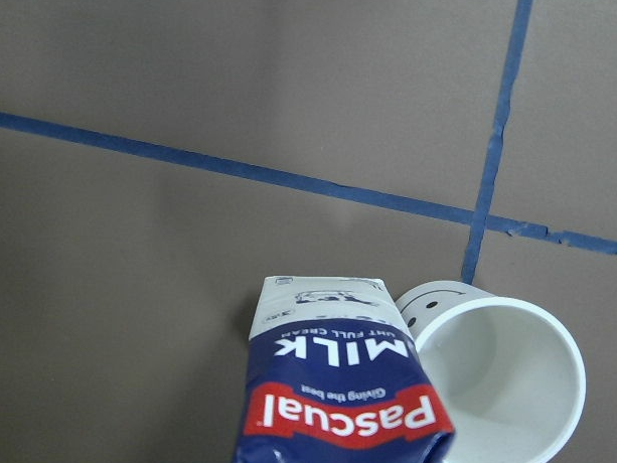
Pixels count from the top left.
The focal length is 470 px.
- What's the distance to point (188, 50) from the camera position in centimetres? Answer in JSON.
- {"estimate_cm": 30.7}
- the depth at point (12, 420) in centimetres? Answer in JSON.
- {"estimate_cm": 31.3}
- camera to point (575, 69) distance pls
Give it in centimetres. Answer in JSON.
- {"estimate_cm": 31.5}
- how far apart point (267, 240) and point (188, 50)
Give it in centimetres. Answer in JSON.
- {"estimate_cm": 13.4}
